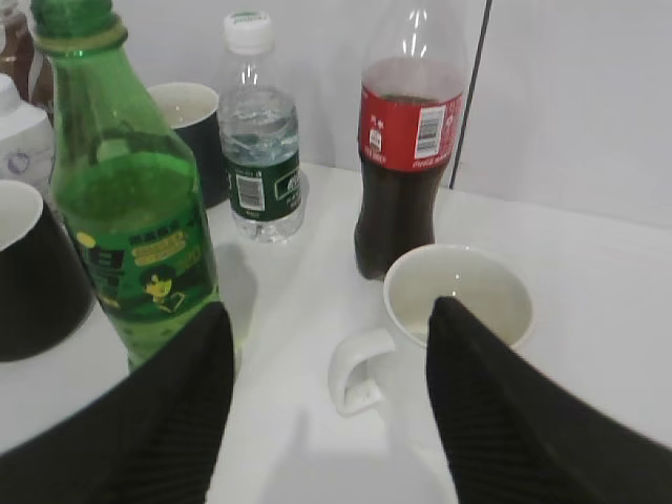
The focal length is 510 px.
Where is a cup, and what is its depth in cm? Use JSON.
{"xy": [45, 289], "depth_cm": 31.7}
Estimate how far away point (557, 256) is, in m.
0.40
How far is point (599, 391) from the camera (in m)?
0.31
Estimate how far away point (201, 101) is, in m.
0.45
